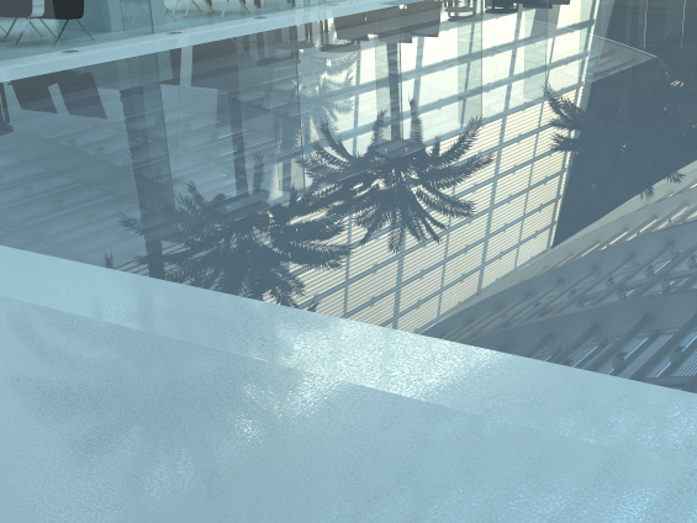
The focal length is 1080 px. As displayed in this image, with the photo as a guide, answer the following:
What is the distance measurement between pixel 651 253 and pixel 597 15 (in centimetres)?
992

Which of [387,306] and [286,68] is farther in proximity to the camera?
[286,68]

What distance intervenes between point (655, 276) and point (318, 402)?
6.30ft

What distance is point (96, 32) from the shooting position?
1325 centimetres

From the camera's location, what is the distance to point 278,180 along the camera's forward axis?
6.77 meters

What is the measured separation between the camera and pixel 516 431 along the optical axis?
11.0 ft

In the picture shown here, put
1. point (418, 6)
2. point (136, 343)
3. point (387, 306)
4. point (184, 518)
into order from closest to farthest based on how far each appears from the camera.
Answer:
point (184, 518)
point (136, 343)
point (387, 306)
point (418, 6)

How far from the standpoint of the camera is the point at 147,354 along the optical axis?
411cm

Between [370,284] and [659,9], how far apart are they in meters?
11.2

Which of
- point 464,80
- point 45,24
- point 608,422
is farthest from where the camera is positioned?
point 45,24

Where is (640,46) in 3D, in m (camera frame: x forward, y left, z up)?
(11.56, -3.09, 2.25)

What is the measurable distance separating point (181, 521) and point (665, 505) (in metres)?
1.35

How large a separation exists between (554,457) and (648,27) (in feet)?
35.2

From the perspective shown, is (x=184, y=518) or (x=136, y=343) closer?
(x=184, y=518)

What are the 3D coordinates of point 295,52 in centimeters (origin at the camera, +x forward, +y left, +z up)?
(1221, 58, 228)

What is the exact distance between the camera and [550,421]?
11.4 feet

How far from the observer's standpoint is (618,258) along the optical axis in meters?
5.06

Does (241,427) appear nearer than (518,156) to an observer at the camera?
Yes

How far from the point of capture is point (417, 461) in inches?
126

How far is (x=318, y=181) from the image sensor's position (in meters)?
6.70

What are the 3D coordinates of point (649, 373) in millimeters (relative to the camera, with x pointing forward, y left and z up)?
(3832, -1088, -403)

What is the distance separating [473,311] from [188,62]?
8.01 m

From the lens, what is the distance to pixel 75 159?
7587 millimetres
